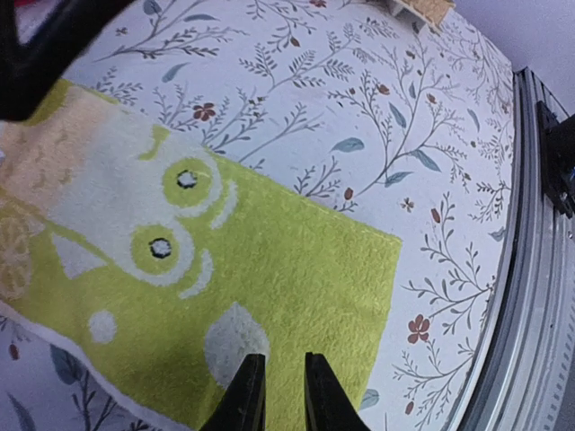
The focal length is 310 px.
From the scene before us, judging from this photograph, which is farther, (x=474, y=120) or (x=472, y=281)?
(x=474, y=120)

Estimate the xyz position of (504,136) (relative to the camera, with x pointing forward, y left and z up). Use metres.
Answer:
(0.269, -0.240, 0.082)

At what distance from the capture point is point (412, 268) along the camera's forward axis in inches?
6.98

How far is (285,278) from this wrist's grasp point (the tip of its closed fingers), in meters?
0.047

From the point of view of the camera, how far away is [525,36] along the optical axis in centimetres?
36.0

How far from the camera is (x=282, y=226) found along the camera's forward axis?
0.470 feet

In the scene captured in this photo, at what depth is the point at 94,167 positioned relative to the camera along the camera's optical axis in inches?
5.02

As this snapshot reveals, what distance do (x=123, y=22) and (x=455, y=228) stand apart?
0.957 feet

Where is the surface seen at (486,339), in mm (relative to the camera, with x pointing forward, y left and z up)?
(181, -151, -96)

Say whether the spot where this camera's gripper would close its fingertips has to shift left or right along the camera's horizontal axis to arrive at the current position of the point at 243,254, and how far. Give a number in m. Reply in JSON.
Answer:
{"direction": "left", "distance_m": 0.019}

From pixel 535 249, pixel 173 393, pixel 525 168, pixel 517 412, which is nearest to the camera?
pixel 173 393

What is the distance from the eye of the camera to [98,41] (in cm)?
16.9

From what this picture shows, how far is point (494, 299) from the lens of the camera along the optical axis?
0.629 feet

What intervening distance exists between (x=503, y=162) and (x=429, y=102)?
0.335 feet

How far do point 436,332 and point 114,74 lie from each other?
265mm

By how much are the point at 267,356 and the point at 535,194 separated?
0.321m

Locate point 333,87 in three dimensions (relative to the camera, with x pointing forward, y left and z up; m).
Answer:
(0.210, -0.036, 0.090)

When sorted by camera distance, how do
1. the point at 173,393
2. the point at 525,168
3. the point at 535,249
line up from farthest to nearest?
the point at 525,168 → the point at 535,249 → the point at 173,393

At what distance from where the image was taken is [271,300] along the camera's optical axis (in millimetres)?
131

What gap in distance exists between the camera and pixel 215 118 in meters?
0.173

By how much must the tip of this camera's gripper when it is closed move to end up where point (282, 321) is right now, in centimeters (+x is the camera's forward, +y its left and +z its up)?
(3.5, 0.1, 0.3)

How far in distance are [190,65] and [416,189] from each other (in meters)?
0.175

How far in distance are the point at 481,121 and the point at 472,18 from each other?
0.997ft

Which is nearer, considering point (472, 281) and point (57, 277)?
point (57, 277)

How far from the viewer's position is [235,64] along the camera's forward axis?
192 mm

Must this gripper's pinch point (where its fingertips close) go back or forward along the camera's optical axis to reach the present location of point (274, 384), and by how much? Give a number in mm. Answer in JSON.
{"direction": "forward", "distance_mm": 22}
